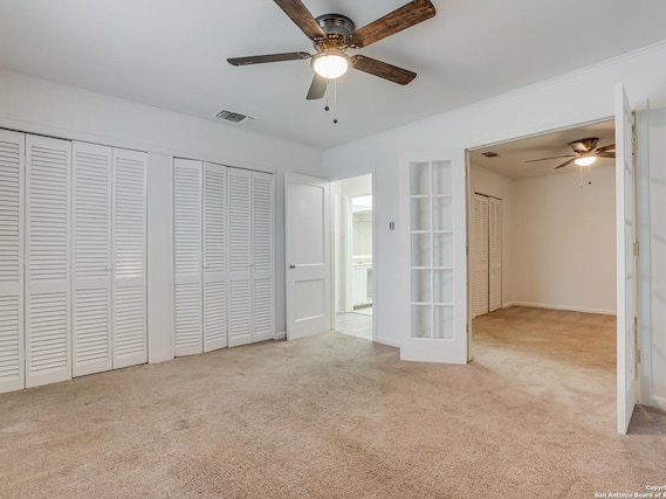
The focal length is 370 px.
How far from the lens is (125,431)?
2283mm

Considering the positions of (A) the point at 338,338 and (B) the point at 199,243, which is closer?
(B) the point at 199,243

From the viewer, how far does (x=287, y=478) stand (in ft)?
6.02

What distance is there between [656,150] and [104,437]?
4.13m

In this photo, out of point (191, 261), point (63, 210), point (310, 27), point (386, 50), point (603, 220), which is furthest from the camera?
point (603, 220)

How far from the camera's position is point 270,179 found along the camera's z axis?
15.2 ft

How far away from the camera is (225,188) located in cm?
419

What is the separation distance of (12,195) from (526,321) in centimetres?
639

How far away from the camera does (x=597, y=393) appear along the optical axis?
9.64 ft

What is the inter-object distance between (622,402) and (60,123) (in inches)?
182

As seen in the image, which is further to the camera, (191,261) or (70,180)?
(191,261)

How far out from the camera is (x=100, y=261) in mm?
3337

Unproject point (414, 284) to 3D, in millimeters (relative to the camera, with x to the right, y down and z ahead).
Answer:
(845, 365, 3879)

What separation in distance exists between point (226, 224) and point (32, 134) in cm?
188

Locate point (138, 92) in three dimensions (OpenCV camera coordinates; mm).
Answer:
(-1754, -1413, 3284)

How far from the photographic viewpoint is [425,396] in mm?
2866

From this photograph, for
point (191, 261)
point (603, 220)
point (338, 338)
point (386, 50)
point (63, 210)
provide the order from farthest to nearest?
point (603, 220)
point (338, 338)
point (191, 261)
point (63, 210)
point (386, 50)

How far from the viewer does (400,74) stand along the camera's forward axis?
8.23ft

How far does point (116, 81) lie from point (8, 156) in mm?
1042

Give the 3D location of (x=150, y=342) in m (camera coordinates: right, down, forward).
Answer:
(-1.83, 0.94, 3.64)

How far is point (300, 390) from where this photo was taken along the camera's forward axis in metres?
2.96

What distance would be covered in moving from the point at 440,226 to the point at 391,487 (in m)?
2.60

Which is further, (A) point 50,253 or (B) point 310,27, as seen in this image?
(A) point 50,253
